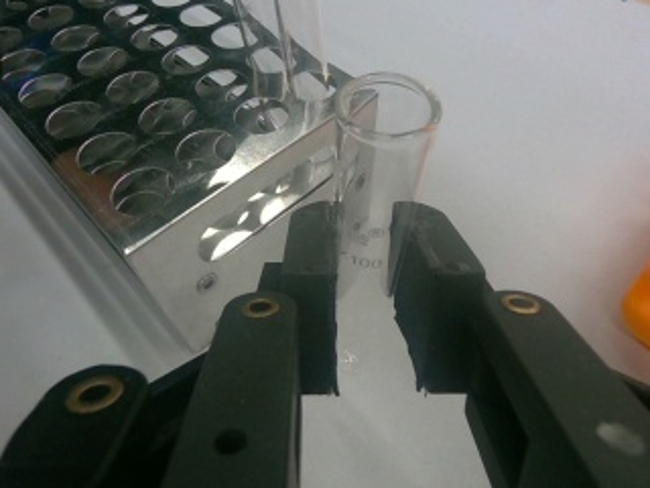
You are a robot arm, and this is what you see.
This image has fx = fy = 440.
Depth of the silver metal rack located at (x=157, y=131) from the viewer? About 5.8in.
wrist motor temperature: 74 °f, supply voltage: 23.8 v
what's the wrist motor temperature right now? the wrist motor is at 74 °f.
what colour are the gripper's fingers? the gripper's fingers are black.
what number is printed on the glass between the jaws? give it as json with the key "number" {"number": 100}
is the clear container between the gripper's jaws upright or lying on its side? upright
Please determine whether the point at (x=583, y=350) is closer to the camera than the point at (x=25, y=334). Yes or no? Yes.
